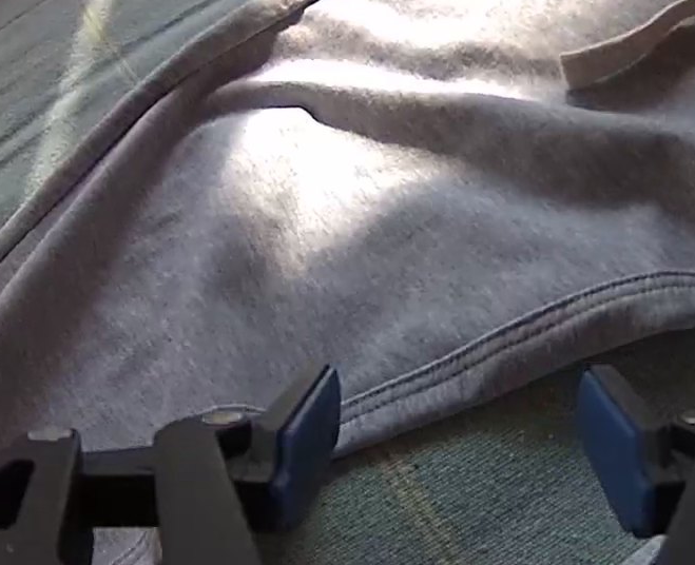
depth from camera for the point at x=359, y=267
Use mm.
approx. 291 millimetres

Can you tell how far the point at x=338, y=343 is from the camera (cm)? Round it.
approx. 28 centimetres

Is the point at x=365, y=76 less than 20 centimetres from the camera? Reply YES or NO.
NO

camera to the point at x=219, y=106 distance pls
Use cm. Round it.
approx. 36 centimetres

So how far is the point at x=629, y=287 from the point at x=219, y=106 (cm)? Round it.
approx. 21 centimetres

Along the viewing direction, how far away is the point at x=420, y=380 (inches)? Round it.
approx. 10 inches

